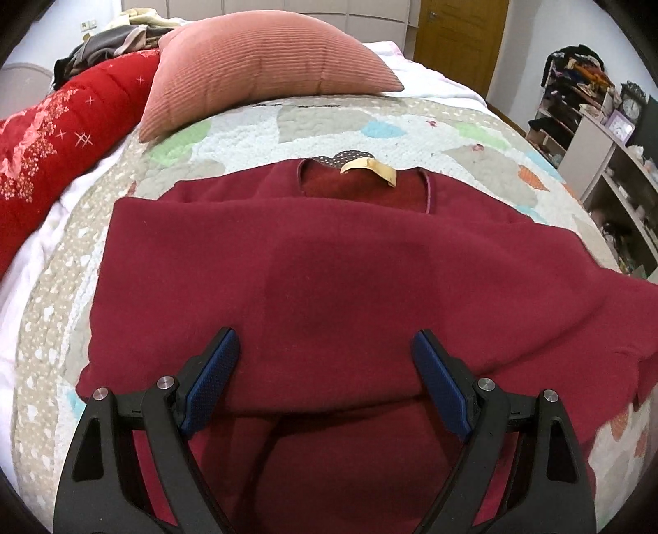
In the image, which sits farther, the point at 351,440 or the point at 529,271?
the point at 529,271

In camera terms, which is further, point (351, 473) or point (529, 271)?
point (529, 271)

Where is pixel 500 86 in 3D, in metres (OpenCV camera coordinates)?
(1.893, -1.983, 1.687)

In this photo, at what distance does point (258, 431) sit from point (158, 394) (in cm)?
4.8

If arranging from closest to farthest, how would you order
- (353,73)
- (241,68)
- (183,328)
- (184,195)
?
1. (183,328)
2. (184,195)
3. (241,68)
4. (353,73)

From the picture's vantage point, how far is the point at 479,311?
119 millimetres

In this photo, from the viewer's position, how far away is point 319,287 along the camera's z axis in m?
0.118

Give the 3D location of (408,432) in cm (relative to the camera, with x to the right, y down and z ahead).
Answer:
(3.7, 7.3, 9.2)

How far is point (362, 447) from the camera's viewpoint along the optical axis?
0.090 m

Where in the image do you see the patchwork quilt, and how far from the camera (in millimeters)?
(288,123), 264 millimeters

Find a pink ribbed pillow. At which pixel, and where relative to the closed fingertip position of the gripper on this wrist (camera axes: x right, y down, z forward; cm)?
(263, 62), offset (-8.1, -31.0, 11.5)

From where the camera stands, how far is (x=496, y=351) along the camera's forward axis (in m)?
0.106

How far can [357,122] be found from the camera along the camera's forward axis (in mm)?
273

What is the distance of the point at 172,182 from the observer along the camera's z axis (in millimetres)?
213

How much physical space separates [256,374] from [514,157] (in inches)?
15.91

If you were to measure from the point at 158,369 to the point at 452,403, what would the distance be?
4.97 inches

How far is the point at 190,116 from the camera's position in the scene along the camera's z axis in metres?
0.253

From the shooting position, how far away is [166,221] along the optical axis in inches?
5.35

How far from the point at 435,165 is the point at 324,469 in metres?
0.263

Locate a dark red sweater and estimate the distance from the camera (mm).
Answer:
[329, 288], 118 mm

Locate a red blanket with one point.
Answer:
[62,136]
